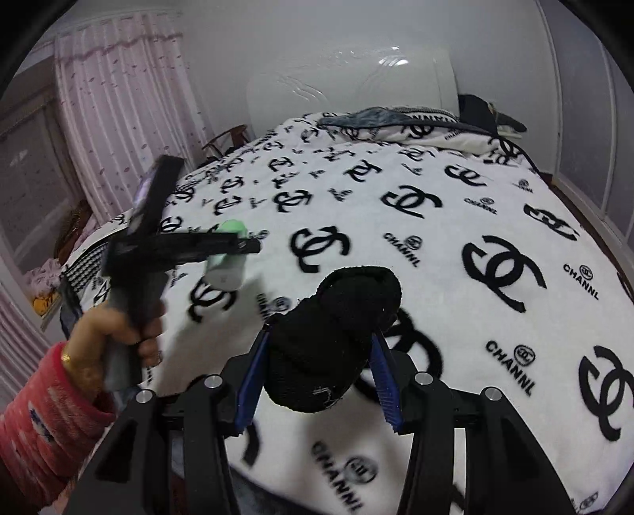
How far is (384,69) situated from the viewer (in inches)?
52.12

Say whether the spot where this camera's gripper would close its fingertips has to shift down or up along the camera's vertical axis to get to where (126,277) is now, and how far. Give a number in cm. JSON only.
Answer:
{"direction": "up", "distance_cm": 3.5}

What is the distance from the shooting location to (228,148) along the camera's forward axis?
2304 mm

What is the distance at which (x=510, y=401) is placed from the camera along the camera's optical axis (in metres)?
0.14

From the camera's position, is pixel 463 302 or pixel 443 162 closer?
pixel 463 302

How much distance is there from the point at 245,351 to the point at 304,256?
0.17 m

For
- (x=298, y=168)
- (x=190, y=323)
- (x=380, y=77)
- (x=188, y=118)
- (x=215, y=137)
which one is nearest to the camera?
(x=190, y=323)

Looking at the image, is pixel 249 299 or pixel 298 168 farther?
pixel 298 168

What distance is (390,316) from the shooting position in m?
0.14

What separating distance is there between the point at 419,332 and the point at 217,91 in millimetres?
2751

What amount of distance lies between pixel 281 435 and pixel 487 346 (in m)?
0.20

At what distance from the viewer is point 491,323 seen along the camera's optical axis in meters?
0.20

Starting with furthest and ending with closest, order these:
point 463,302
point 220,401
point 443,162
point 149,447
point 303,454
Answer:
point 443,162, point 463,302, point 303,454, point 220,401, point 149,447

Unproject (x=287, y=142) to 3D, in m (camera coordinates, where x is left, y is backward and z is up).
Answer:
(0.139, -0.945, 0.576)

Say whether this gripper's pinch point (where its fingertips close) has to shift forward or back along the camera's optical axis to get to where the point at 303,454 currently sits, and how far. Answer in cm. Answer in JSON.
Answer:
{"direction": "forward", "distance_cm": 3.2}

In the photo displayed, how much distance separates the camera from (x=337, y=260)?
0.34 meters

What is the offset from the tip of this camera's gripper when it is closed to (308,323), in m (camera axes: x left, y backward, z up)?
(0.008, -0.005, 0.009)

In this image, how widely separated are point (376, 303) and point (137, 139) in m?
2.26

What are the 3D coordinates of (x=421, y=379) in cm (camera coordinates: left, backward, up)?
(-3.6, -7.4, -3.6)

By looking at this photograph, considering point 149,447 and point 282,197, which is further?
point 282,197

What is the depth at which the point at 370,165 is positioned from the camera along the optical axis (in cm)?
56.5

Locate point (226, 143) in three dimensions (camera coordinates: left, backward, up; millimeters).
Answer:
(1034, -2273, 1461)

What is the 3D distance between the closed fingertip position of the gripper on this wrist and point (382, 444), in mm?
110

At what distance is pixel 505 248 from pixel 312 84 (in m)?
2.06

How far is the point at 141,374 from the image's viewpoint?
0.531ft

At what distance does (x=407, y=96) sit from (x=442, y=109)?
275 mm

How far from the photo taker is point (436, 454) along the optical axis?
0.04 m
